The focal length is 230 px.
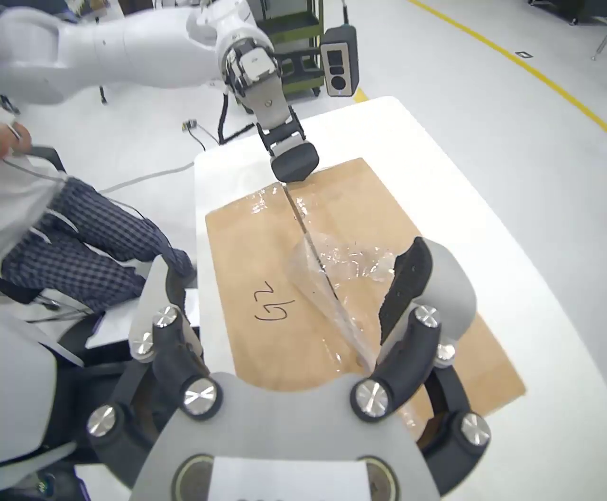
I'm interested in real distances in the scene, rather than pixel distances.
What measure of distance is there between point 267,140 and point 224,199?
290 mm

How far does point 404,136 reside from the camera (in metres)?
0.533

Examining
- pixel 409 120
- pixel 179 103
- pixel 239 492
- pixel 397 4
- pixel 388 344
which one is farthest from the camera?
pixel 397 4

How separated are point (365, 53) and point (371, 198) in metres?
2.446

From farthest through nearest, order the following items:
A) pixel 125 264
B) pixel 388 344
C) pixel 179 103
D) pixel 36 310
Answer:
pixel 179 103, pixel 36 310, pixel 125 264, pixel 388 344

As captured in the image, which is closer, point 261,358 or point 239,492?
point 239,492

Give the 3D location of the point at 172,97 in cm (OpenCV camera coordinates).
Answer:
(-105.0, -129.9, 197.5)

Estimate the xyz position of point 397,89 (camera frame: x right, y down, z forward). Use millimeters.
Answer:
(818, -1172, 1649)

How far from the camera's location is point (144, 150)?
1.644 meters

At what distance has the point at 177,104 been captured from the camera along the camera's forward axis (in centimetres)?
190.4

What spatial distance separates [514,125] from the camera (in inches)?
51.94

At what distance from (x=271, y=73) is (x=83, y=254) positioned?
0.796 m

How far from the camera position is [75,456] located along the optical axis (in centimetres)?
50.4

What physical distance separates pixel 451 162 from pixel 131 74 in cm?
61.7

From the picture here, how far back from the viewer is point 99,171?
1592mm

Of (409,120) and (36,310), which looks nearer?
(409,120)

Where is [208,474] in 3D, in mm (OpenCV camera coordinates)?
(-17, 49, 45)

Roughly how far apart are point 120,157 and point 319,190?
1946 millimetres

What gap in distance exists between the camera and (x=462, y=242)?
1.296 ft

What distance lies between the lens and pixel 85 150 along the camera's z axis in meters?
1.755

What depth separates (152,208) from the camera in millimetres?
1361

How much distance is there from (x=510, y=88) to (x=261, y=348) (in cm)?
245.3

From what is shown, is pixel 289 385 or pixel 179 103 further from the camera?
pixel 179 103
